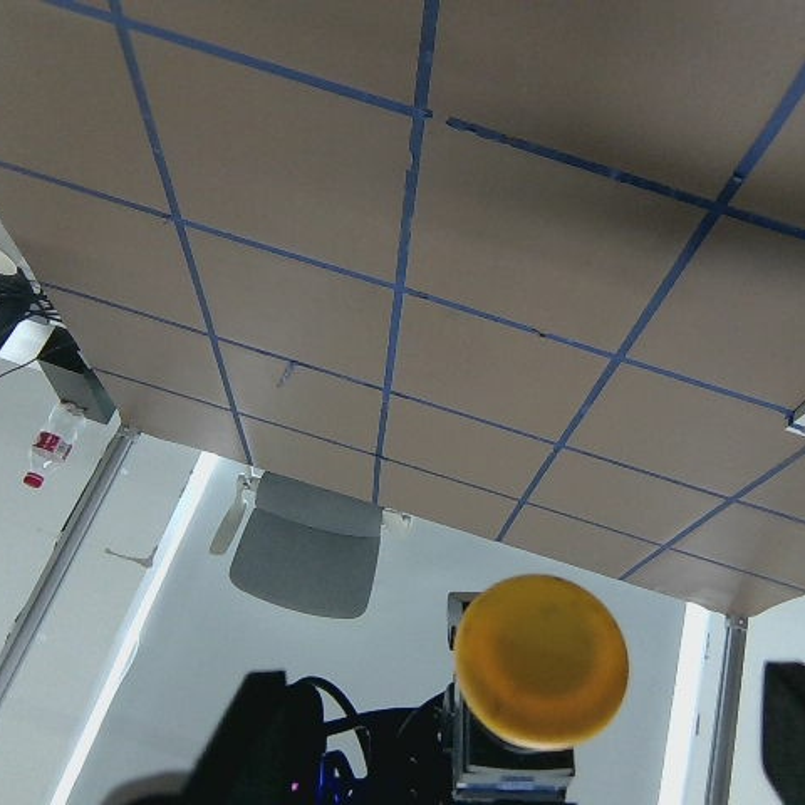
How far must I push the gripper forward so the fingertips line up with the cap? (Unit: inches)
0.9 in
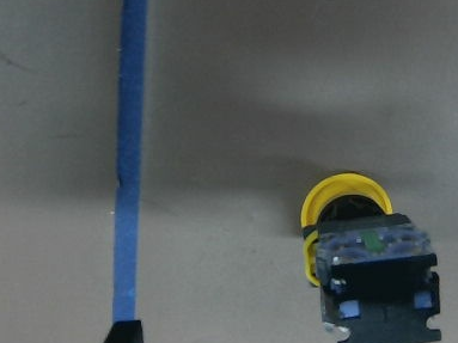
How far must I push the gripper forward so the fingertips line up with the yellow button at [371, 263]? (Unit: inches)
0.4 in
